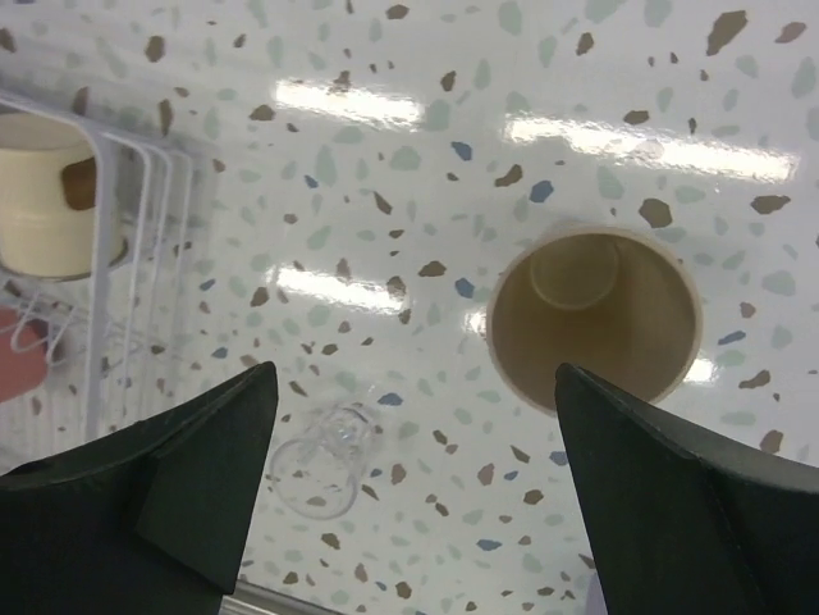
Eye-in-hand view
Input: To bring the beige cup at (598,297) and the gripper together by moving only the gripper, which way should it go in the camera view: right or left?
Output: Right.
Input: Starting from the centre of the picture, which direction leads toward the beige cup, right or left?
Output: Right.
